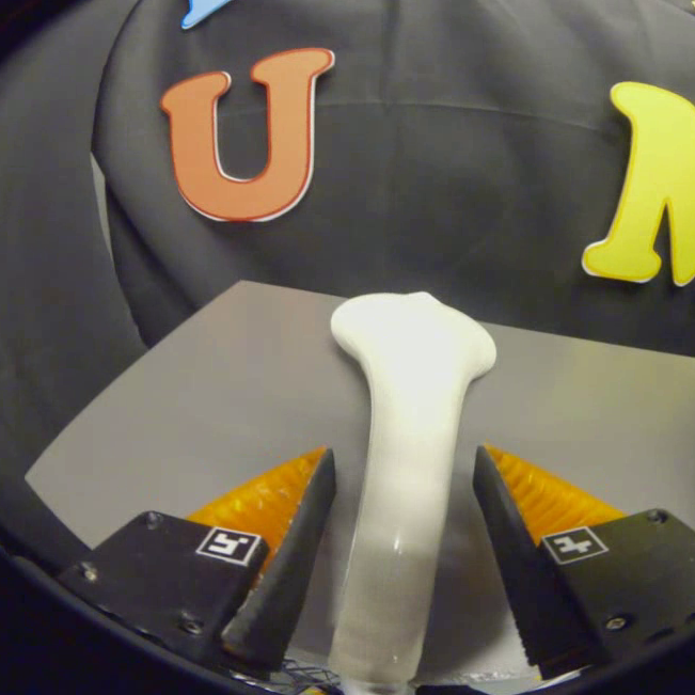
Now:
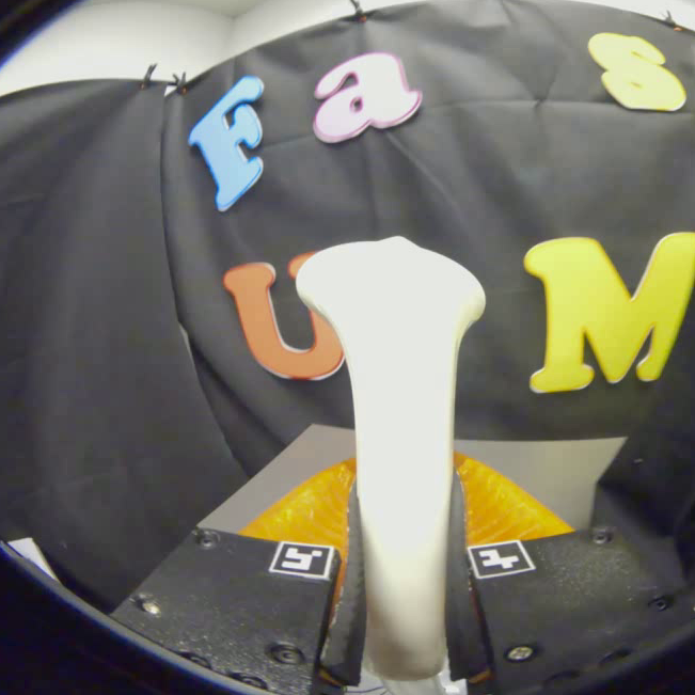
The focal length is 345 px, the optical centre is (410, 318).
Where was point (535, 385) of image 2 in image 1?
[587, 262]
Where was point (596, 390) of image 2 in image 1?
[655, 290]
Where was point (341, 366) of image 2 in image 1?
[300, 199]
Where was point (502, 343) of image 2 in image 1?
[558, 188]
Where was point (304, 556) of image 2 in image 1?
on the gripper
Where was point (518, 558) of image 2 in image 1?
on the gripper
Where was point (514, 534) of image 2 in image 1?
on the gripper
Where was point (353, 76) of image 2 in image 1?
out of view
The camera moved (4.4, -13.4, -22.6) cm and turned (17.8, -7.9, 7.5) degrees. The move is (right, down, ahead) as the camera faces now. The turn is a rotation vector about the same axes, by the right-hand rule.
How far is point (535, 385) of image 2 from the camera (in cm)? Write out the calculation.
Same point in image 1: (587, 262)
Lens distortion: too large to triangulate
Estimated depth ≈ 59.7 cm
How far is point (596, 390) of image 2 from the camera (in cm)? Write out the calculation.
Same point in image 1: (655, 290)
Lens distortion: too large to triangulate
Estimated depth ≈ 57.4 cm
